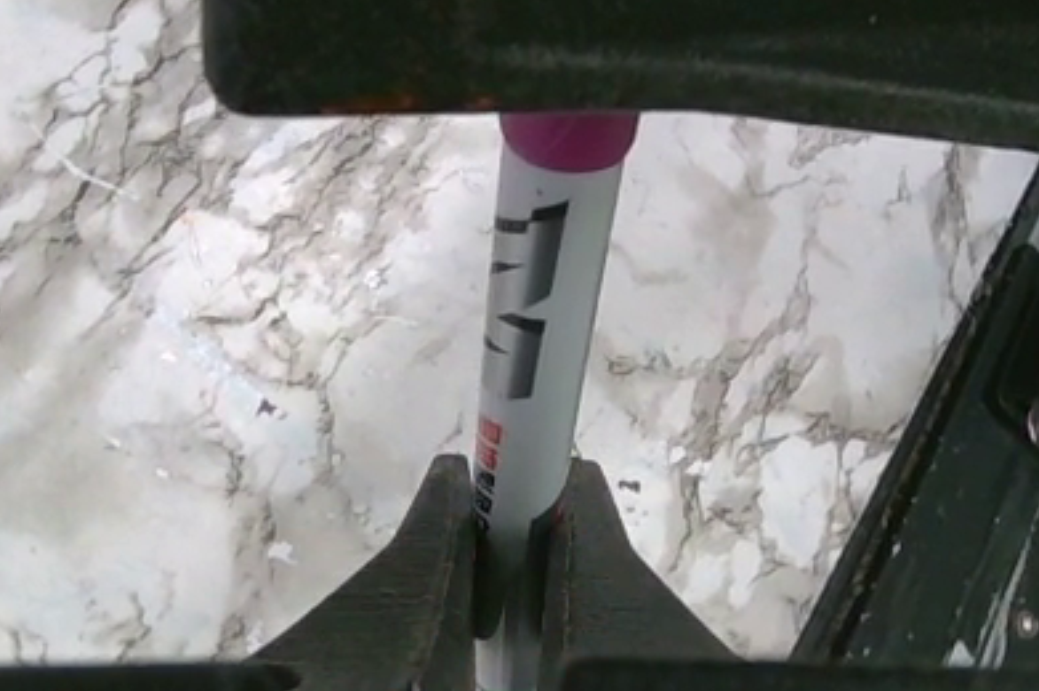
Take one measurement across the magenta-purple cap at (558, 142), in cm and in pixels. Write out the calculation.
True span ≈ 1.0 cm
Endpoints: (508, 142), (631, 142)
Span in the image = 631 − 508 = 123 px
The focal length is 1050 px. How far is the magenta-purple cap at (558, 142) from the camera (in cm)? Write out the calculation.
Distance from the camera = focal length × true span / span in the image = 1050 × 1.0 / 123 = 8.5 cm
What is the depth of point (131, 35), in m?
0.359
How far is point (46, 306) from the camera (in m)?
0.320
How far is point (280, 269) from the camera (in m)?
0.358
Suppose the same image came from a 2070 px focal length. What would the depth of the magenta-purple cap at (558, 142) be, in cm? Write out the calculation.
Distance from the camera = focal length × true span / span in the image = 2070 × 1.0 / 123 = 16.8 cm
